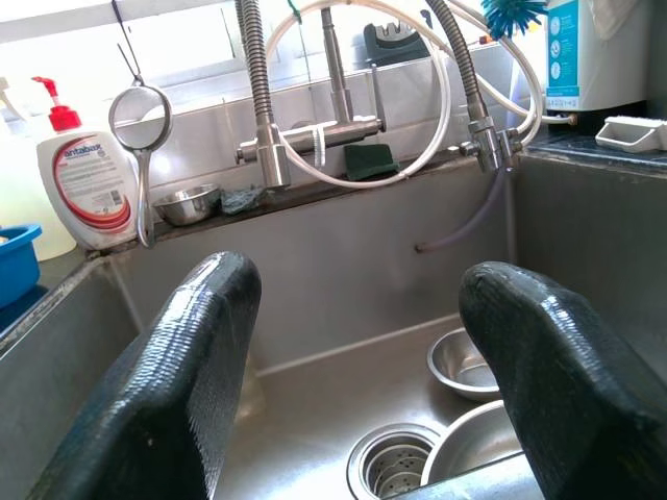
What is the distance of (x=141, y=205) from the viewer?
0.493 m

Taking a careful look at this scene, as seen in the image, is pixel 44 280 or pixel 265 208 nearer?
pixel 44 280

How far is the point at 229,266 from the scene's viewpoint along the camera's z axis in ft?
0.294

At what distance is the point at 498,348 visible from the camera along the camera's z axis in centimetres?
8.6

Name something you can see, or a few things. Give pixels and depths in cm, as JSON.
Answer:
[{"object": "drain", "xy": [392, 463], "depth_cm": 42.6}]

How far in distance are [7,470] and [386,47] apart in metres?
0.595

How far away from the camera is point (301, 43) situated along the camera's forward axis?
1.726ft

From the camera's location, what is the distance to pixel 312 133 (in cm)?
50.6

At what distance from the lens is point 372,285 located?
56.9 cm

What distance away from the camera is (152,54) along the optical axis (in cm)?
56.7

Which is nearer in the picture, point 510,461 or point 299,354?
point 510,461

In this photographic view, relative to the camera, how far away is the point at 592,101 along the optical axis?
0.476 meters

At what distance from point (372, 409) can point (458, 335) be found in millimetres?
136

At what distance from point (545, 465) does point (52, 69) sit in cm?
62.8

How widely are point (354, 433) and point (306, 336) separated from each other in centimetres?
15.4

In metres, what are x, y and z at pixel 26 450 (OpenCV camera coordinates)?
(-0.215, 0.140, 0.287)

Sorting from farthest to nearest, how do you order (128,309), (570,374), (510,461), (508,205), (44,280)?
(508,205)
(128,309)
(44,280)
(510,461)
(570,374)

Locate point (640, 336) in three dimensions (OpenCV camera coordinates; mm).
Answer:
(292, 86, 401)
